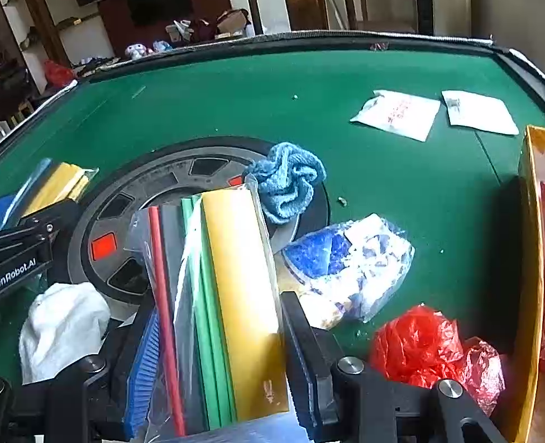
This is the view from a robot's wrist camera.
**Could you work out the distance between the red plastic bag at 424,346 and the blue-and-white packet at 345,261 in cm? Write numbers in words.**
six centimetres

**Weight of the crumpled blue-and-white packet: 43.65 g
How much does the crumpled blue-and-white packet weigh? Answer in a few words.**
43.65 g

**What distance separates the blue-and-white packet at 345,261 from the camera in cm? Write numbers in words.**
eighteen centimetres

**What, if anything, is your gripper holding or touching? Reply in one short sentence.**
It appears to be holding a clear plastic packet with red, green and yellow strips inside.

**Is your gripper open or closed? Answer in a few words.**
Partly open, around a packet

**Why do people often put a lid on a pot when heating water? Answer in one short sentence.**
A lid traps heat and steam, so the water boils sooner.

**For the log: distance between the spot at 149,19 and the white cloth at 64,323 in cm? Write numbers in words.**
two hundred sixty-seven centimetres

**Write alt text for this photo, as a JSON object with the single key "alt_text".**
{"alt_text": "A robot gripper at a green table scattered with crumpled packets and cloths, with a clear packet of coloured strips between its fingers."}

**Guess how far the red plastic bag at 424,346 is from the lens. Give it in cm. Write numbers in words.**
thirteen centimetres

